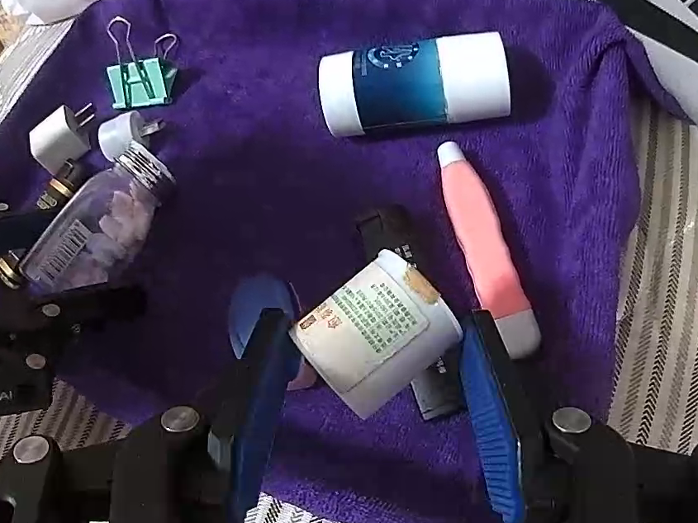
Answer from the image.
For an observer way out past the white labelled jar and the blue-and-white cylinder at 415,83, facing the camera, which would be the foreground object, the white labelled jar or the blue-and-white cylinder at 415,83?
the blue-and-white cylinder

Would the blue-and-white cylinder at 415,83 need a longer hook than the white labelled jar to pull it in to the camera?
yes

